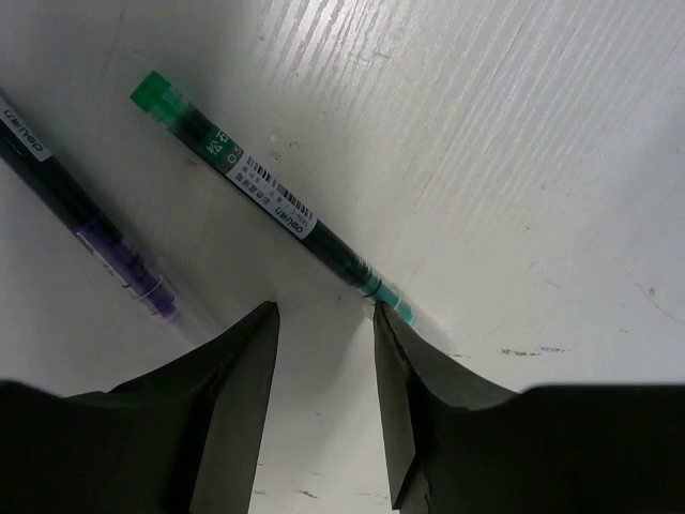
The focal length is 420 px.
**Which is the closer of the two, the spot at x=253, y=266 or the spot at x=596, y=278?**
The spot at x=253, y=266

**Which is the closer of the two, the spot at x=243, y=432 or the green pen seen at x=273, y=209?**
The spot at x=243, y=432

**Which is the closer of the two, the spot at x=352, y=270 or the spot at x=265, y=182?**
The spot at x=265, y=182

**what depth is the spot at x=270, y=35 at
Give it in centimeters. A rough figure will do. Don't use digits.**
Eleven centimetres

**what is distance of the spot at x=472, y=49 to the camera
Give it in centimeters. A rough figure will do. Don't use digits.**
Twelve centimetres

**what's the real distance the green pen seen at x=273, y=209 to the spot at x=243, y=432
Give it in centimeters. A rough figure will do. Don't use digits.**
Six centimetres

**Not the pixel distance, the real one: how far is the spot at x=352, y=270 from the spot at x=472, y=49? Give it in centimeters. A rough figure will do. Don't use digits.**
Eight centimetres

